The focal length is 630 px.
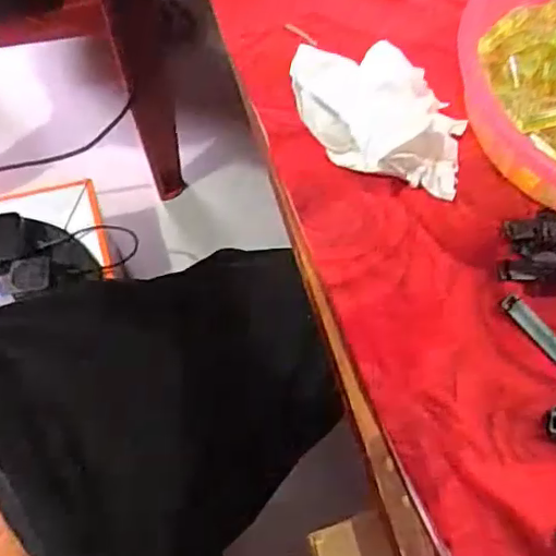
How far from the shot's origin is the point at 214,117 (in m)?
0.913

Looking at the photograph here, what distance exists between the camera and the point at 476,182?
0.341 m

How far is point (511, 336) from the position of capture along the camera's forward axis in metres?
0.315

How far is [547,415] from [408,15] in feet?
0.817

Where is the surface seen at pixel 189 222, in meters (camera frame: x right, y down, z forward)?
(-0.126, -0.078, 0.896)

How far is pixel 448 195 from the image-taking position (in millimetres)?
333

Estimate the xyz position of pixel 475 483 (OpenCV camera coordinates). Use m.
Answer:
(0.085, 0.089, 0.281)

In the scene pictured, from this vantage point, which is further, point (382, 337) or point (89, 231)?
point (89, 231)

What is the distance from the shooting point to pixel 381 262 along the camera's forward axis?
32.1cm

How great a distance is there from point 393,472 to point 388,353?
5.3 cm

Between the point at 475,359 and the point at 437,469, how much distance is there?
5.6 centimetres

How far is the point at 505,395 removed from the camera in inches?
11.87

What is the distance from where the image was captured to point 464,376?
30.2cm

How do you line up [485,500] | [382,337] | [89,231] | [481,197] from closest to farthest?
[485,500], [382,337], [481,197], [89,231]

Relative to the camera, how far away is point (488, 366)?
0.307m

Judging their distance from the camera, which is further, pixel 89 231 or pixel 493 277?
pixel 89 231

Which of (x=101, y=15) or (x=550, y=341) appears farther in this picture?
(x=101, y=15)

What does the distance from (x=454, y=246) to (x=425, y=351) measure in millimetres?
59

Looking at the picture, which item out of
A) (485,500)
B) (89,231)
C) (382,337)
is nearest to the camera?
(485,500)

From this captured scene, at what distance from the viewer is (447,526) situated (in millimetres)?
277

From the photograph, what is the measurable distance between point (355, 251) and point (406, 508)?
12.2 centimetres

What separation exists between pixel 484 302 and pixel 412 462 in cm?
8.8

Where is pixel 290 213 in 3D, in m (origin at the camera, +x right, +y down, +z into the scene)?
(0.007, -0.034, 0.331)
